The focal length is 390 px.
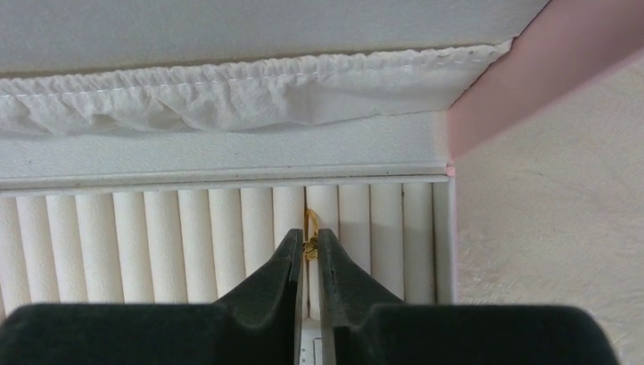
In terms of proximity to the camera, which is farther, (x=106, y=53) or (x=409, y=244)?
(x=409, y=244)

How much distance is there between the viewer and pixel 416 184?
0.517ft

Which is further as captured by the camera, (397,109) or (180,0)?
(397,109)

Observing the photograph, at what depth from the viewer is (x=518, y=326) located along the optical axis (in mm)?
32

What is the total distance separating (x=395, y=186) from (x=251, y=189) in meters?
0.058

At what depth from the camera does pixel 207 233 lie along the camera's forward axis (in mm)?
160

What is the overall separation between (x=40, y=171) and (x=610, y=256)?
0.296 metres

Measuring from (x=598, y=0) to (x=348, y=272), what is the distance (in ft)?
0.244

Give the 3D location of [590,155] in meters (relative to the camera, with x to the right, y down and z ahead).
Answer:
(0.155, -0.015, 0.226)

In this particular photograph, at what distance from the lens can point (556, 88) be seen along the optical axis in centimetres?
8.2

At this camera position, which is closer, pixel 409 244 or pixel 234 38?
pixel 234 38

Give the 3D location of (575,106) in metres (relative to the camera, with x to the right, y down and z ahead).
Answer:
(0.145, -0.043, 0.224)

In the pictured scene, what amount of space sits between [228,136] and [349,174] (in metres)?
0.048

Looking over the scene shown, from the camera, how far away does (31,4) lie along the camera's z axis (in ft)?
0.243

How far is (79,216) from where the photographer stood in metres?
0.159

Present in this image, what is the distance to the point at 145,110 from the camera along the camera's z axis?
0.107 meters

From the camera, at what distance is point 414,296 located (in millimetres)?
160
